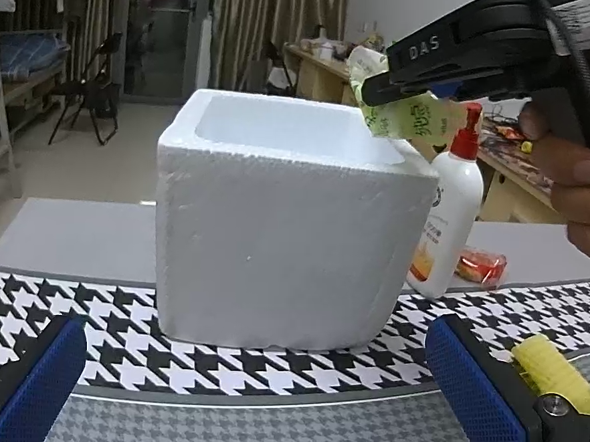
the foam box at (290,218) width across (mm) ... 171
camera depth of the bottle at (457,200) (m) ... 0.35
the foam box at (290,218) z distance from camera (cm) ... 25
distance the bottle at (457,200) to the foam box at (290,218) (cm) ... 19
